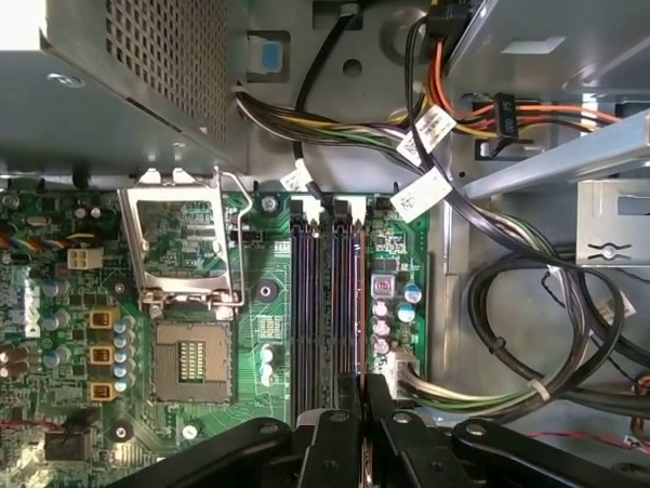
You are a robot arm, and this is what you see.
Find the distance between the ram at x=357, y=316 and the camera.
20.8cm
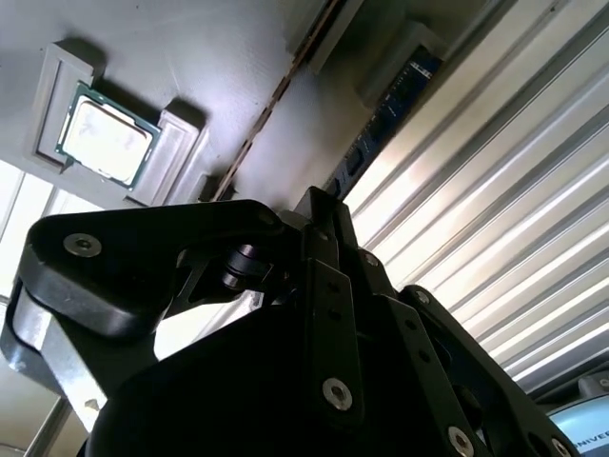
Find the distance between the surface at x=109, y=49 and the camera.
15.6cm
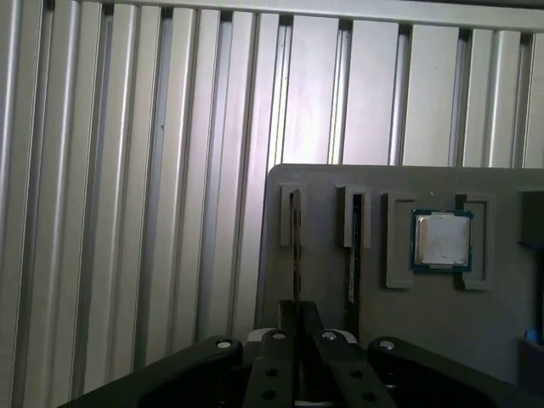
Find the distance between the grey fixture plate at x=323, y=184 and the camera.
21.2cm
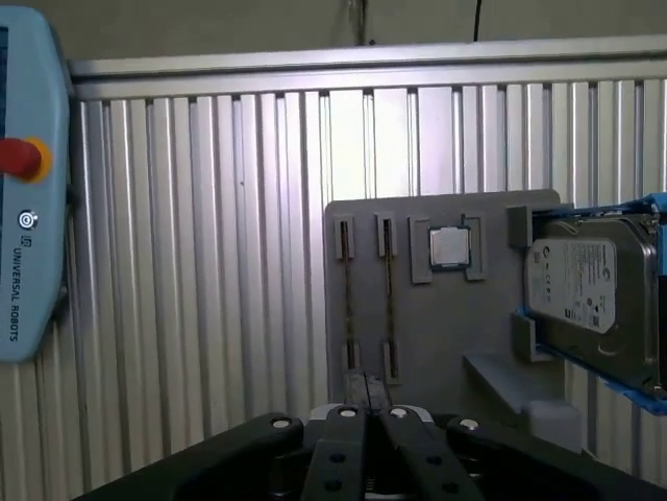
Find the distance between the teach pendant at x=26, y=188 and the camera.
33.8cm
